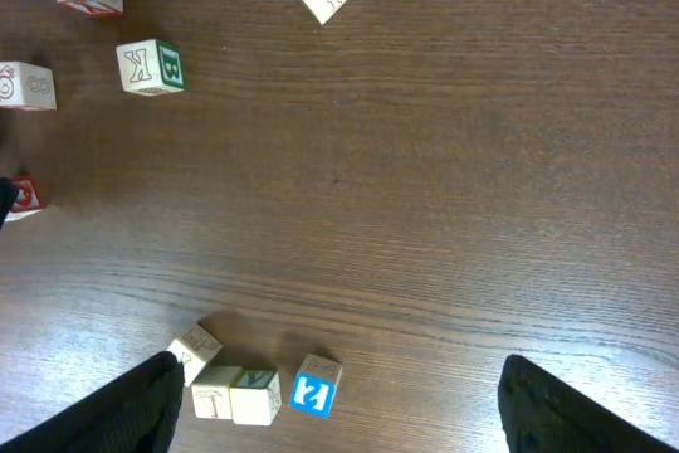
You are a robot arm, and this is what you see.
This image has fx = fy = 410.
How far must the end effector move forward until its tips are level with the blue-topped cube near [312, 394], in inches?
5.7 in
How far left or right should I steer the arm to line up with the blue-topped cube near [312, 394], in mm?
left by 20 mm
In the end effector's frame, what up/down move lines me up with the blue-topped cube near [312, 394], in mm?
down by 163 mm
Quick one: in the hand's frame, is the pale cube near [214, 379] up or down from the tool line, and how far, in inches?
down by 6.8 in
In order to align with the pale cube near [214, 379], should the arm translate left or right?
left
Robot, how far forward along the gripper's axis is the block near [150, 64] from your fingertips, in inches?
8.8 in
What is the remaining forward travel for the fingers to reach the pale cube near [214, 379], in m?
0.168 m
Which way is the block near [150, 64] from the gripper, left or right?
left
